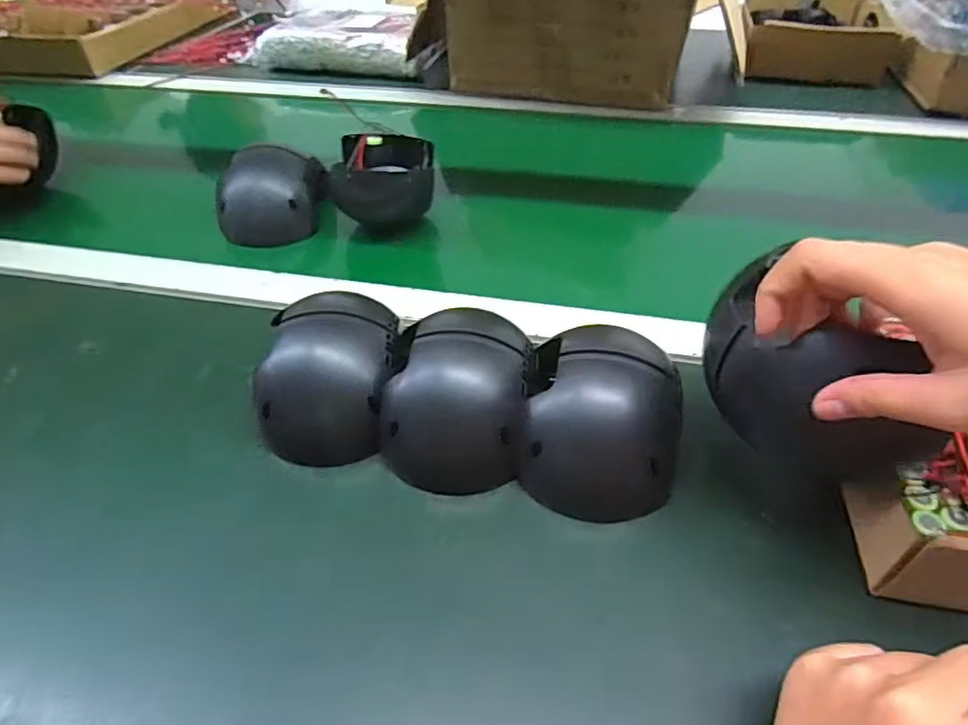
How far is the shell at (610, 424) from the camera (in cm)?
36.1
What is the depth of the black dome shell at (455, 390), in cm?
37.1
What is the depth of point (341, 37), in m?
0.900
